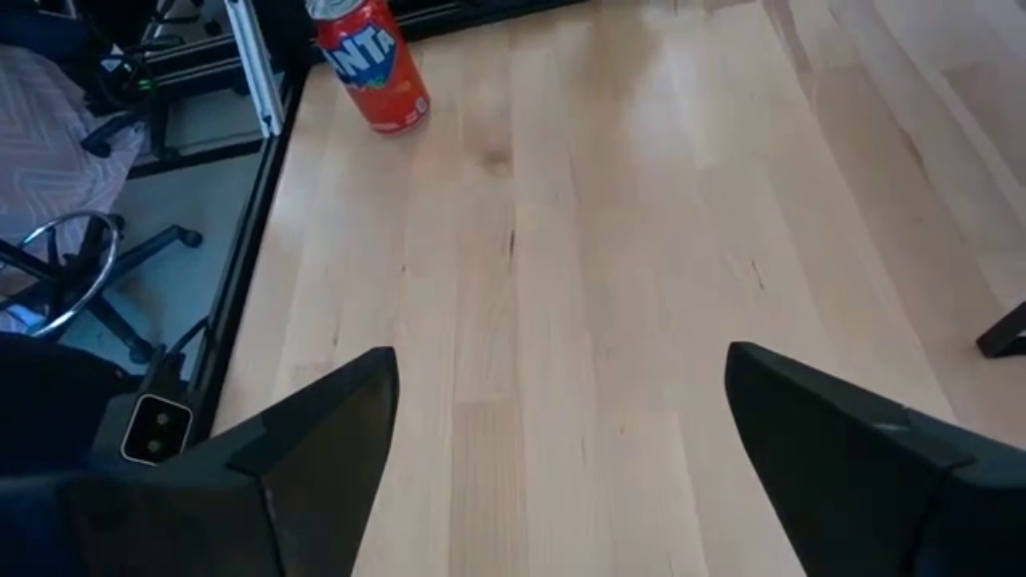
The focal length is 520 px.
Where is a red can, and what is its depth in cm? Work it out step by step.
Pixel: (361, 42)
Edges: (338, 74), (403, 42)
Size in the image = sqrt((403 - 338)**2 + (74 - 42)**2) = 72 px
True size ~ 6.0 cm
Distance = focal length * true size / size in the image = 520 * 6.0 / 72 = 43.3 cm
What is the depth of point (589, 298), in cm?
36.0
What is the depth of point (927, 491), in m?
0.062
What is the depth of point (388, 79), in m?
0.439
